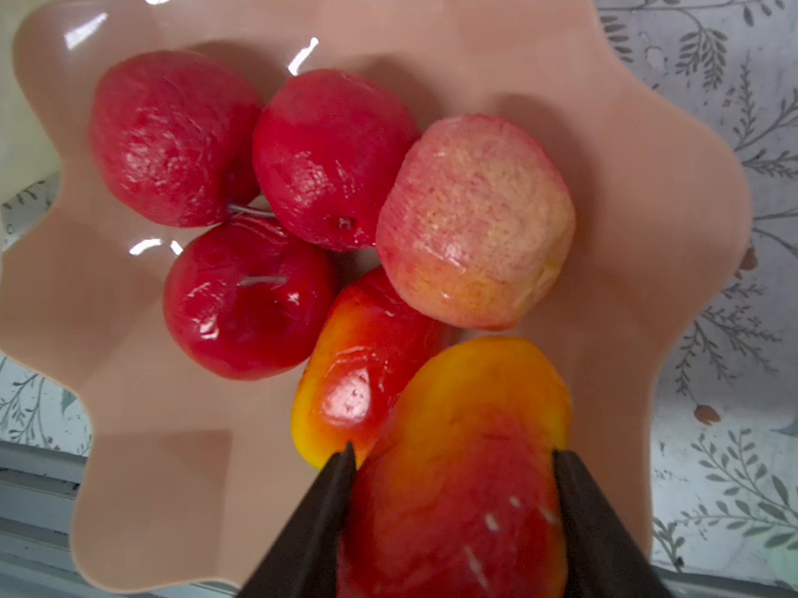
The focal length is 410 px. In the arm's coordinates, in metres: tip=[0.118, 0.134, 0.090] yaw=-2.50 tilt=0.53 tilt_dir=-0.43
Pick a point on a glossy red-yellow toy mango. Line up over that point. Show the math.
Glossy red-yellow toy mango: at (452, 535)
Where the gripper would land: (456, 479)
Offset right in the image ≈ 0.007 m
Offset up in the image ≈ 0.004 m
Image right, in the arm's axes = (cos(yaw), sin(yaw)) = (cos(-2.50), sin(-2.50)) = (-0.801, -0.598)
Image up, in the arm's axes = (-sin(yaw), cos(yaw)) = (0.598, -0.801)
Move = offset right × image right + offset up × image up = 0.007 × (-0.801, -0.598) + 0.004 × (0.598, -0.801) = (-0.003, -0.007) m
Goal = tip + move = (0.118, 0.134) + (-0.003, -0.007) = (0.115, 0.127) m
Distance to move = √((-0.003)² + (-0.007)²) = 0.008 m
Lined up before the move (within 0.02 m)? 0.008 < 0.02, so yes
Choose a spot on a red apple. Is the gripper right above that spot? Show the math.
Red apple: at (335, 135)
Where the gripper would land: (456, 479)
Offset right in the image ≈ -0.046 m
Offset up in the image ≈ 0.083 m
Image right, in the arm's axes = (cos(yaw), sin(yaw)) = (cos(-2.50), sin(-2.50)) = (-0.801, -0.598)
Image up, in the arm's axes = (-sin(yaw), cos(yaw)) = (0.598, -0.801)
Move = offset right × image right + offset up × image up = -0.046 × (-0.801, -0.598) + 0.083 × (0.598, -0.801) = (0.086, -0.039) m
Goal = tip + move = (0.118, 0.134) + (0.086, -0.039) = (0.204, 0.095) m
Distance to move = √(0.086² + (-0.039)²) = 0.094 m
Lined up (within 0.02 m)? 0.094 ≥ 0.02, so no
